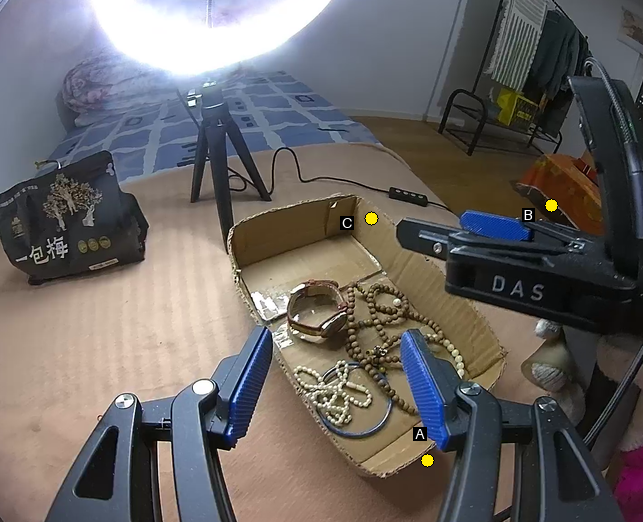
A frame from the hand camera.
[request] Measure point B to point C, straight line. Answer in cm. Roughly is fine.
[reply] roughly 147 centimetres
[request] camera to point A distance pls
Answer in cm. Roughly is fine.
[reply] roughly 19 centimetres
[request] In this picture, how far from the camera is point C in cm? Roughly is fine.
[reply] roughly 33 centimetres
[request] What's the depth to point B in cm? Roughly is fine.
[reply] roughly 114 centimetres
